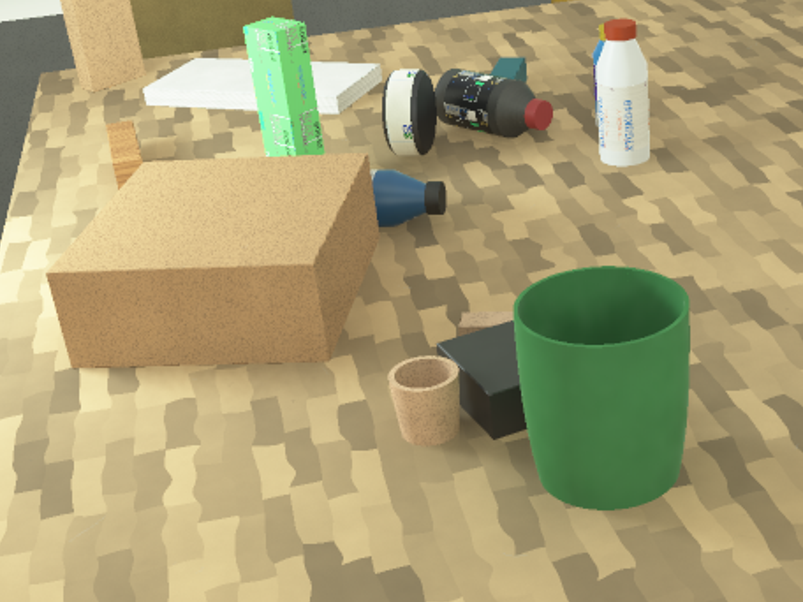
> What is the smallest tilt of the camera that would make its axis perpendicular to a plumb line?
about 26 degrees
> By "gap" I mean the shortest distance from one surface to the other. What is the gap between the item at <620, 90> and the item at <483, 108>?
about 69 millimetres
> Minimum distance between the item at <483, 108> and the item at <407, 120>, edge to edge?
about 15 millimetres
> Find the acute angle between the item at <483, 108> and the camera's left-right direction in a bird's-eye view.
about 45 degrees
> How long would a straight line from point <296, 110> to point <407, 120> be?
about 123 millimetres
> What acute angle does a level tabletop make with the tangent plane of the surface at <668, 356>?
about 90 degrees
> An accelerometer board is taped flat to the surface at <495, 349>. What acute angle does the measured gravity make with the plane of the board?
about 90 degrees
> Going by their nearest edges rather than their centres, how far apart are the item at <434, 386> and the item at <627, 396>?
about 58 millimetres
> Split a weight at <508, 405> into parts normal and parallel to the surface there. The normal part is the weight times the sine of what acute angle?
about 0 degrees
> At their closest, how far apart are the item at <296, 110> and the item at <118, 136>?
about 130 millimetres
